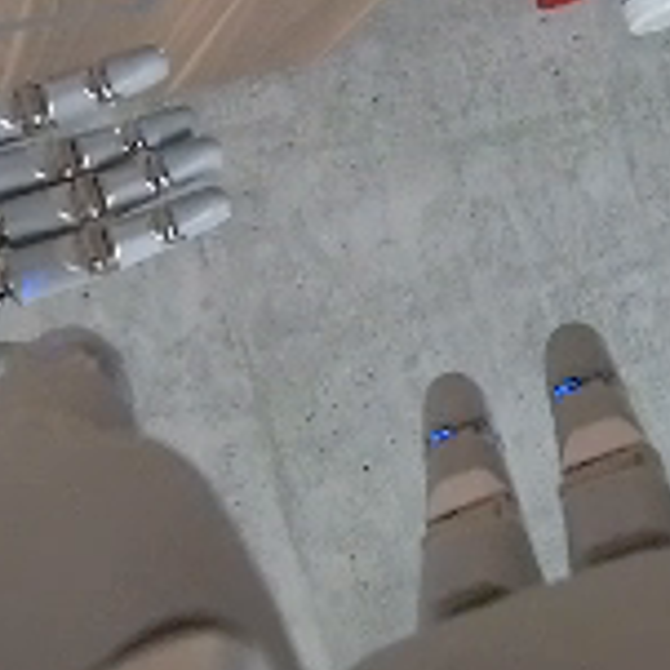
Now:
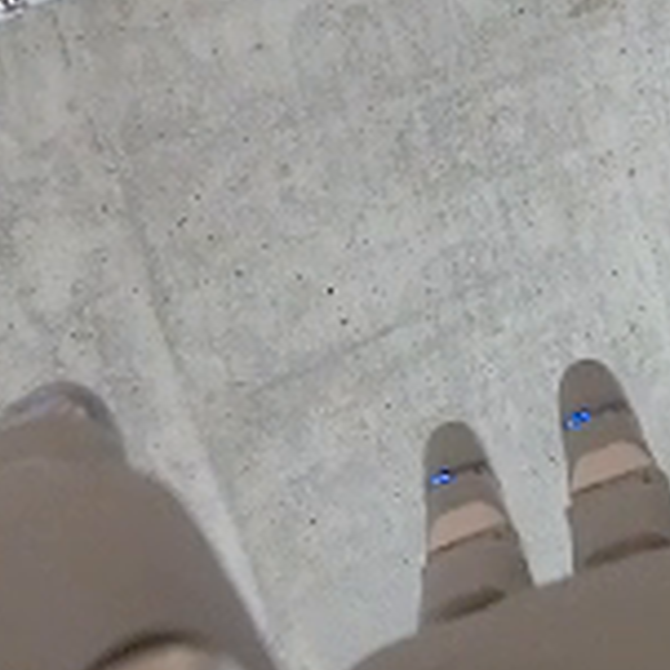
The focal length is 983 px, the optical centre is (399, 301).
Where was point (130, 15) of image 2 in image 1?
[264, 215]
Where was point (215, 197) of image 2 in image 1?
[343, 392]
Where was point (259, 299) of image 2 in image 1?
[386, 496]
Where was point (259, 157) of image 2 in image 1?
[387, 351]
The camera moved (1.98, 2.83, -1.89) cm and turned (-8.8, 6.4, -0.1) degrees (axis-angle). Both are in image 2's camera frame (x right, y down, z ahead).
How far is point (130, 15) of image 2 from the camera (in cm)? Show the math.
Same point in image 1: (264, 215)
Lens distortion: small, but non-square pixels can throw off triangulation
Estimated depth ~ 96.0 cm
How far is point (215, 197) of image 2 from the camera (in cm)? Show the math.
Same point in image 1: (343, 392)
Lens distortion: small, but non-square pixels can throw off triangulation
Estimated depth ~ 100.5 cm
